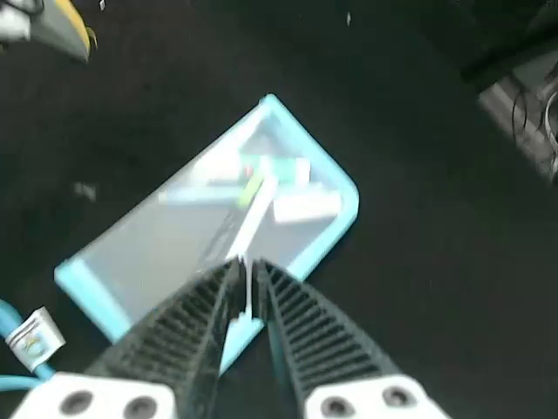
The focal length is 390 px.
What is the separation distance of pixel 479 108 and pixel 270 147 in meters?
0.245

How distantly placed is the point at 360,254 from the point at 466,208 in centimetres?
12.8

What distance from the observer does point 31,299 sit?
28.7 cm

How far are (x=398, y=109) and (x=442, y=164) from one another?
73 mm

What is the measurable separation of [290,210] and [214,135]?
0.096 m

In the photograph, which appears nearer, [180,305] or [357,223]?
[180,305]

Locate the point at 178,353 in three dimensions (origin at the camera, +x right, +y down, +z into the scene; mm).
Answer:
(-24, 31, 85)

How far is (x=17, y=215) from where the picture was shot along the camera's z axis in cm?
29.8

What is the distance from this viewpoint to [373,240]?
364 millimetres

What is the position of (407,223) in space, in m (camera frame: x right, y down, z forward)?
(0.113, 0.013, 0.376)

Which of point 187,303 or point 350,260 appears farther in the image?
point 350,260

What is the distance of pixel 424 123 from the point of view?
412mm

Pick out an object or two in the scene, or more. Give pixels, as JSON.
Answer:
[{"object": "slim white stick", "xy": [257, 209]}]

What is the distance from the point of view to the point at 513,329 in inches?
14.77

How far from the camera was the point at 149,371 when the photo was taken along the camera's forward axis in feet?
0.263

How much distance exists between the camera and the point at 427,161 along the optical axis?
40.0cm

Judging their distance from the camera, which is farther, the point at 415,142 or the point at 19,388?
the point at 415,142

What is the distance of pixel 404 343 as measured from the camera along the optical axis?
34.7 cm
